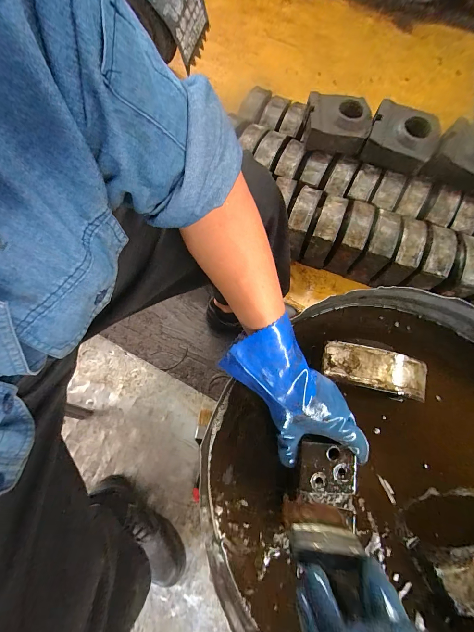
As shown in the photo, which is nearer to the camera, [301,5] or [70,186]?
[70,186]

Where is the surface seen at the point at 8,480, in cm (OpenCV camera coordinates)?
(-24.7, 17.8, 29.8)

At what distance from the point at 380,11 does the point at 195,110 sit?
1767 millimetres

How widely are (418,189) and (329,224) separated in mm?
318

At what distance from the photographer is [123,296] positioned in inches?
17.16

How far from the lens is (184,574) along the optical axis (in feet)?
2.09

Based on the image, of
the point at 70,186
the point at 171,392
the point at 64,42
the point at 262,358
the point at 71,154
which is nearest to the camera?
the point at 64,42

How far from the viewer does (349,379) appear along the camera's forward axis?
405 millimetres

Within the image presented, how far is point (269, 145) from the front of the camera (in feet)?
2.81

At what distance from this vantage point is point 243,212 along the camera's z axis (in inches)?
11.16

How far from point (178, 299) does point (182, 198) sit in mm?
656

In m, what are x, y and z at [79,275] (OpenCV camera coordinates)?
(-0.129, -0.033, 0.226)

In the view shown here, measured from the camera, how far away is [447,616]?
1.245 feet

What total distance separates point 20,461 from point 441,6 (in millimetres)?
2357

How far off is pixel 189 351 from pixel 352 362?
518 millimetres

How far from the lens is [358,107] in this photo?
0.78 metres

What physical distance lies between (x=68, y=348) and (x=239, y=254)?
18.8 cm

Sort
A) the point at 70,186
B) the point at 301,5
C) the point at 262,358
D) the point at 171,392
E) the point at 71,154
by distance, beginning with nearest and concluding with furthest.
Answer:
1. the point at 71,154
2. the point at 70,186
3. the point at 262,358
4. the point at 171,392
5. the point at 301,5

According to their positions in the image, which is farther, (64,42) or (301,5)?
(301,5)

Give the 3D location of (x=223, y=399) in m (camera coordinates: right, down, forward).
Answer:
(-0.023, 0.144, 0.474)

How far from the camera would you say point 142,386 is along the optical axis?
779mm

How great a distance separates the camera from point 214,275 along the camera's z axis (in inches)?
12.95

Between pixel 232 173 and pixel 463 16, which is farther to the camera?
pixel 463 16
